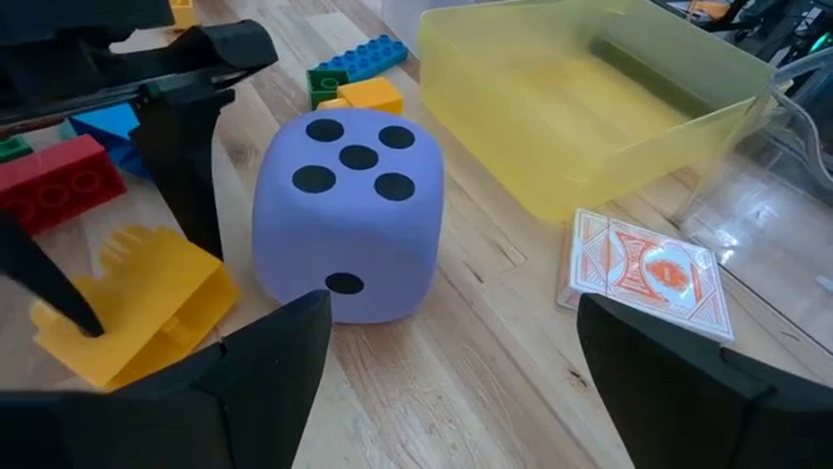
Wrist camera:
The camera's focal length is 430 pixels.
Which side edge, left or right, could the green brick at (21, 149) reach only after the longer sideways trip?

right

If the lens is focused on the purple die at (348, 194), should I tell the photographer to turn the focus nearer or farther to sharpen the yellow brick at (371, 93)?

farther

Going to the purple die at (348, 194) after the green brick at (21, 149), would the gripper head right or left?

right

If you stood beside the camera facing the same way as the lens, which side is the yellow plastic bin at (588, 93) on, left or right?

right

